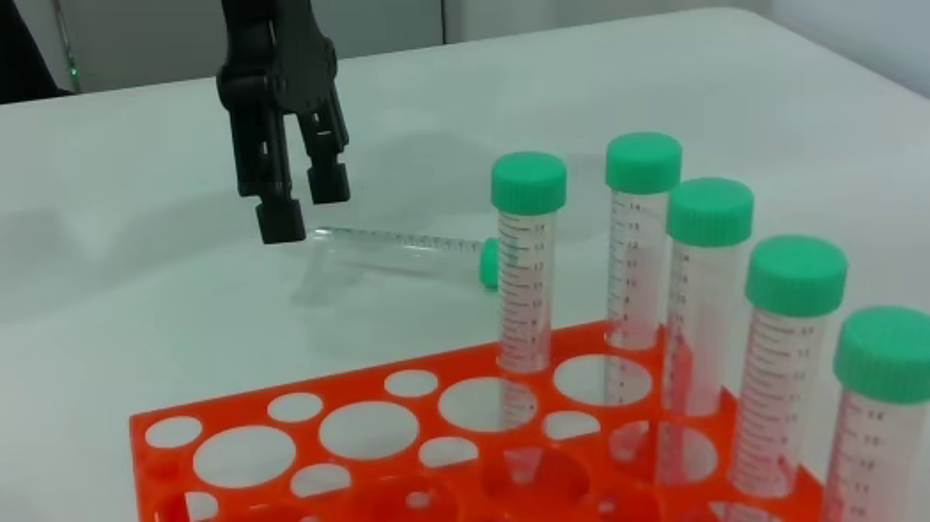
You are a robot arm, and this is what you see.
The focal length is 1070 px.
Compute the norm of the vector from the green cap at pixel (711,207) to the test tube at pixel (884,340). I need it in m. 0.070 metres.
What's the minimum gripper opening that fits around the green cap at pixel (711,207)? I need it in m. 0.021 metres.
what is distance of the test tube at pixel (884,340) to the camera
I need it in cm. 22.4 centimetres.
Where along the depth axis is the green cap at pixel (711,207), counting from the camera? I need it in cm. 28.4 centimetres.
